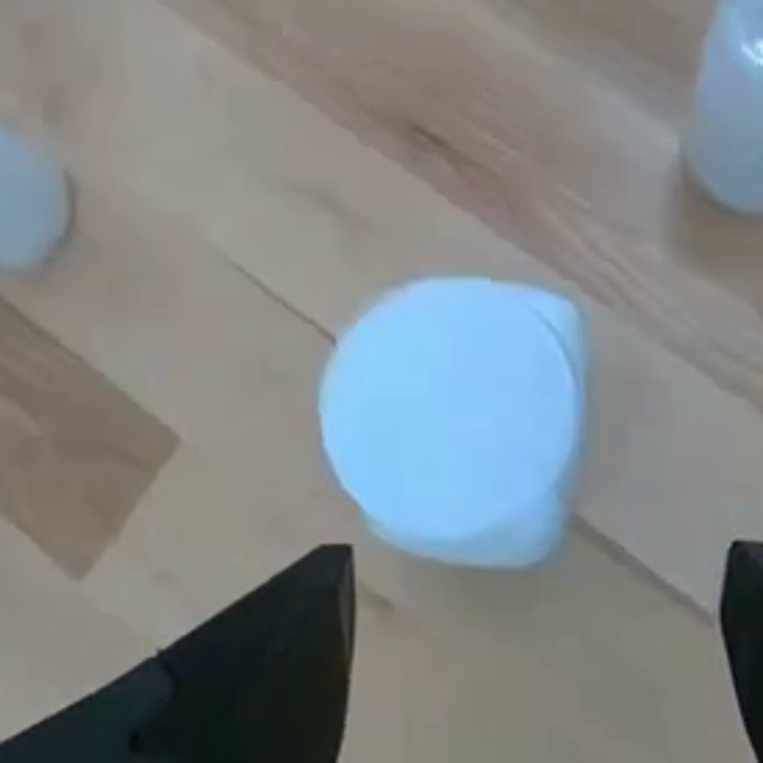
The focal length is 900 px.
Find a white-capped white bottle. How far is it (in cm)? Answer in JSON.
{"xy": [453, 423], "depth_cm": 13.3}
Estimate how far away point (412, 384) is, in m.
0.135
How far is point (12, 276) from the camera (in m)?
0.241
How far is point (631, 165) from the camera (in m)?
0.215
